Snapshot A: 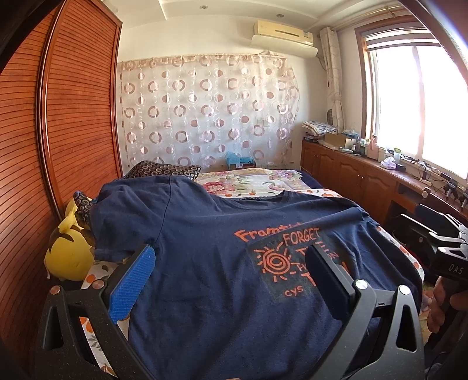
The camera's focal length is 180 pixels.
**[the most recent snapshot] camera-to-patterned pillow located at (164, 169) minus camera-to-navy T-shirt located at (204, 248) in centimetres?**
The patterned pillow located at (164, 169) is farther by 11.4 centimeters.

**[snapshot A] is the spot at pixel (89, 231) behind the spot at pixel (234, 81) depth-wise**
No

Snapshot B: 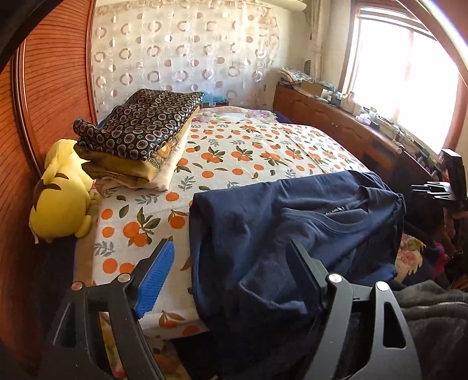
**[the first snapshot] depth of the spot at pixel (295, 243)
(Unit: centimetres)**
That's 33.1 centimeters.

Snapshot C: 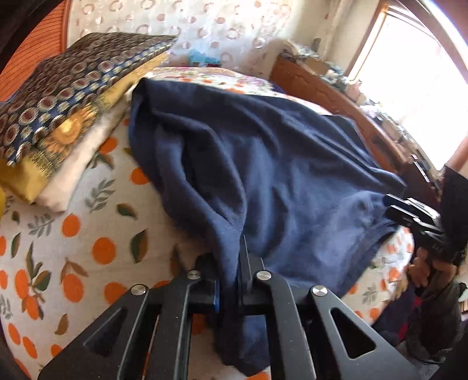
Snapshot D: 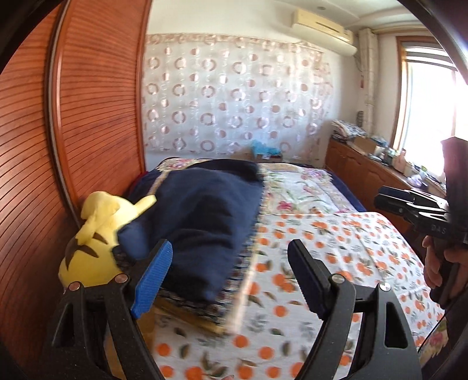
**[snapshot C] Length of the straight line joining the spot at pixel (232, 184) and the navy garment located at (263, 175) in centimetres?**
Best guess: 4.6 centimeters.

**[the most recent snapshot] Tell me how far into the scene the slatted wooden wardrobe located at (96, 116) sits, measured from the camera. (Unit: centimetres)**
Around 55.3 centimeters.

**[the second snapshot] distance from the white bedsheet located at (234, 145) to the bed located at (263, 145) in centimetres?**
It's about 7.5 centimeters.

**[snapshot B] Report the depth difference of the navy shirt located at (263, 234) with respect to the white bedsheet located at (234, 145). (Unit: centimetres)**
About -18.7 centimeters.

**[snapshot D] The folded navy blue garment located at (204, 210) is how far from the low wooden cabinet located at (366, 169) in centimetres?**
My estimate is 188.3 centimeters.

